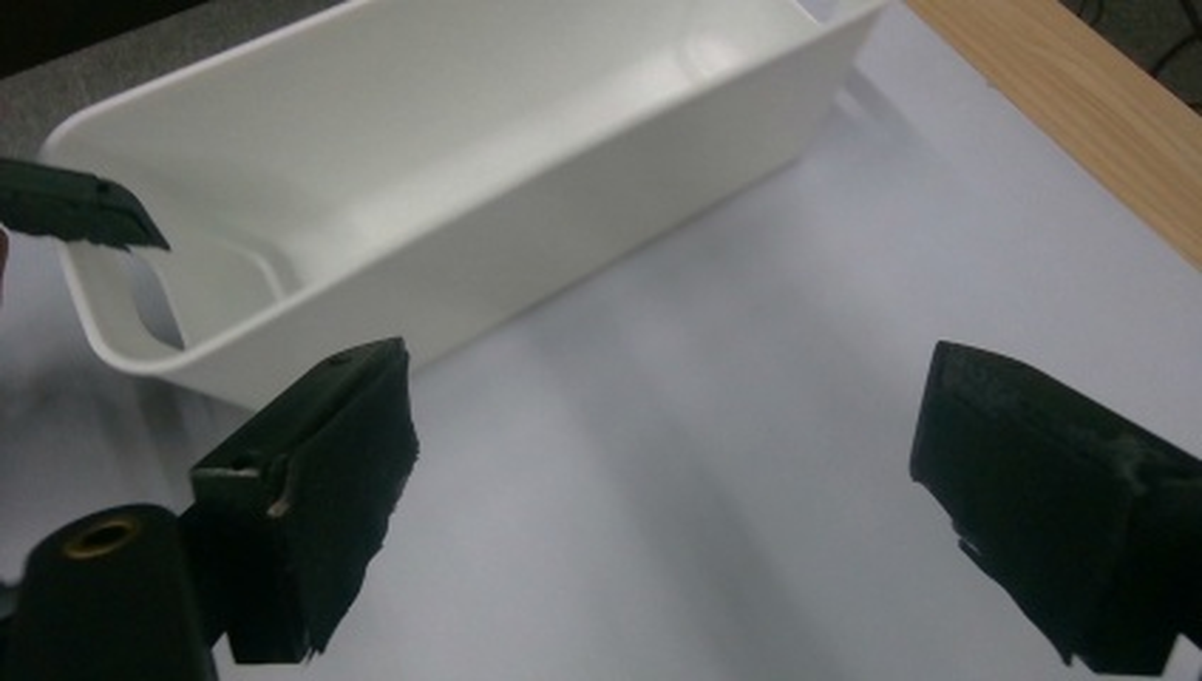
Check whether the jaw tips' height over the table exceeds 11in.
nope
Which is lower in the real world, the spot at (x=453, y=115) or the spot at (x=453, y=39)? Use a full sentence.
The one that's lower is the spot at (x=453, y=115).
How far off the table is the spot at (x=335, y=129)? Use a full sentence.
Measured up from the table, the spot at (x=335, y=129) is at 2in.
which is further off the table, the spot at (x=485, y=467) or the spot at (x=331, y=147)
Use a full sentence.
The one that's higher is the spot at (x=331, y=147).
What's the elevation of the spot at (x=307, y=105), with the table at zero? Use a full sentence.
The spot at (x=307, y=105) is 3in above the table.
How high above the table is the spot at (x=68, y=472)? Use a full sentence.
Measured up from the table, the spot at (x=68, y=472) is at 0in.
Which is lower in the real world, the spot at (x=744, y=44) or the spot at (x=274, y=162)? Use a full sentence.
Of the spot at (x=744, y=44) and the spot at (x=274, y=162), the spot at (x=744, y=44) is lower.
